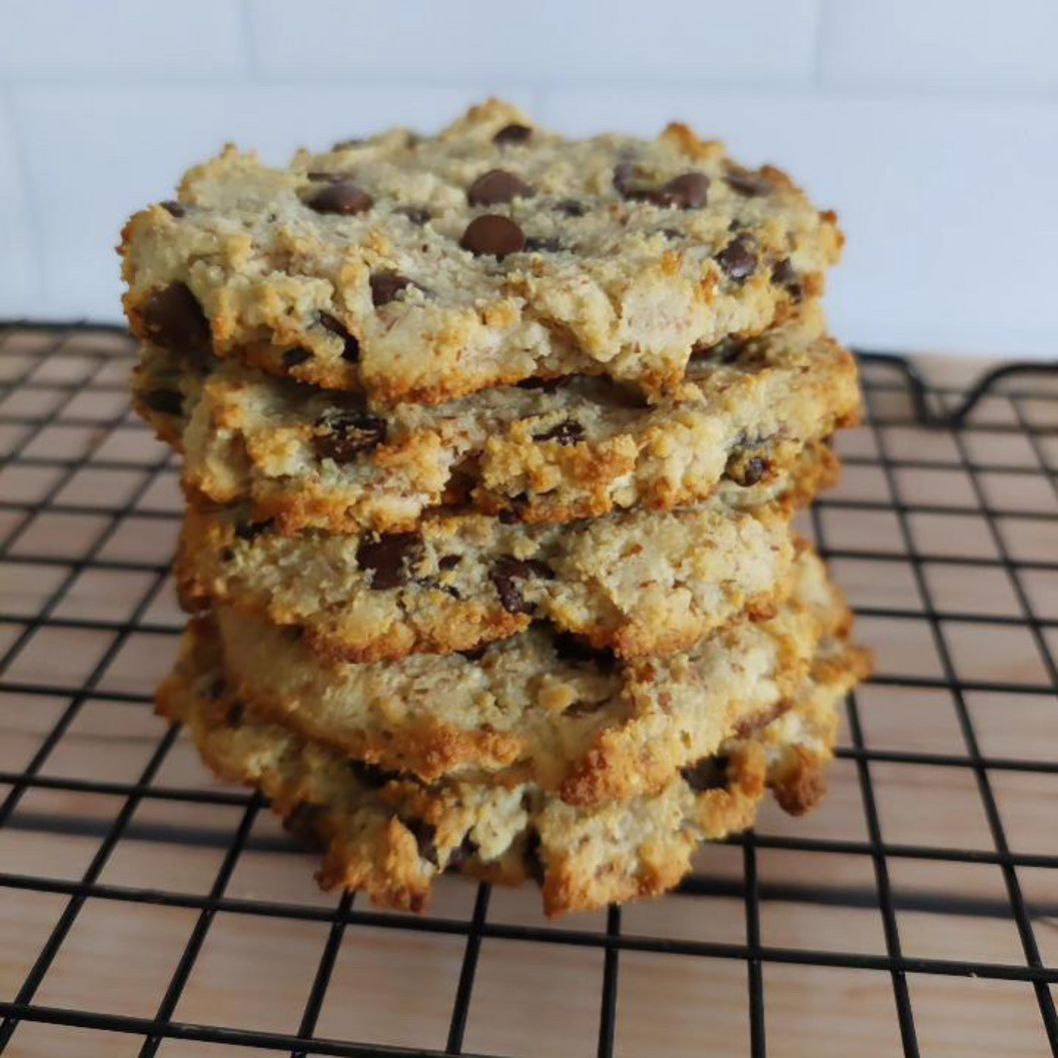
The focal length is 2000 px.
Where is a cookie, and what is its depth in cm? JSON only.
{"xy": [504, 438], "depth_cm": 23.4}
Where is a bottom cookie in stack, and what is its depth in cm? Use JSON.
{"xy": [517, 807], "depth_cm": 25.5}
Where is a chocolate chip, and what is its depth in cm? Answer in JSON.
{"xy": [348, 435], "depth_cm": 23.5}
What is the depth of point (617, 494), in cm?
23.7
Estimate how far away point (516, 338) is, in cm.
23.3
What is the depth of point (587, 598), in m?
0.24
